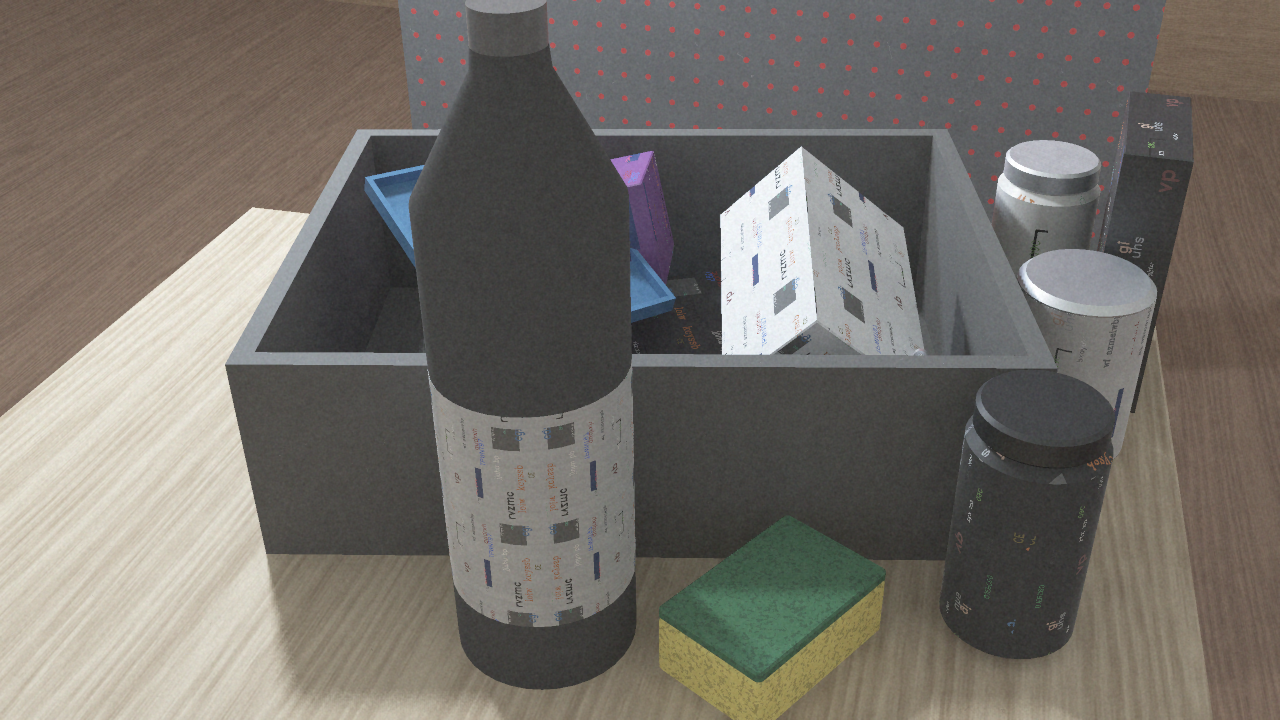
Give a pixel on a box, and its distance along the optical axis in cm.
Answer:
[814,269], 66.0 cm

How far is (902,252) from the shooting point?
75.1 centimetres

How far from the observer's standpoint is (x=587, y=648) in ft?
1.946

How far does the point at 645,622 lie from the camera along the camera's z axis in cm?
63.6

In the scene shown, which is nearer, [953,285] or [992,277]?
[992,277]

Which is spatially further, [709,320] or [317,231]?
[709,320]

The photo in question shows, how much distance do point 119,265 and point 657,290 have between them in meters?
2.130

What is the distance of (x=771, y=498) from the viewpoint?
65.4 centimetres

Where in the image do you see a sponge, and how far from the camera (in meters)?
(770, 620), 0.581 meters

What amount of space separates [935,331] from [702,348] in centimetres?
17.0

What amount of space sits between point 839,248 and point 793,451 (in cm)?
12.4

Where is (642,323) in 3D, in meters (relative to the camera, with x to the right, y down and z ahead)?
(0.002, -0.023, 0.802)

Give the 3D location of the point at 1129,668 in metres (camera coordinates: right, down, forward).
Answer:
(0.232, 0.146, 0.606)

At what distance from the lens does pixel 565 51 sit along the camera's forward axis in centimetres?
127.2

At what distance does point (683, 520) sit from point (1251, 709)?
120.3 centimetres

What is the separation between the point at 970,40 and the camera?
1.164 metres

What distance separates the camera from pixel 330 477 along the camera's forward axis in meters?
0.655

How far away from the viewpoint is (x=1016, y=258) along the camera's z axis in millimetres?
834

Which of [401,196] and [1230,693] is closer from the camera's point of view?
[401,196]
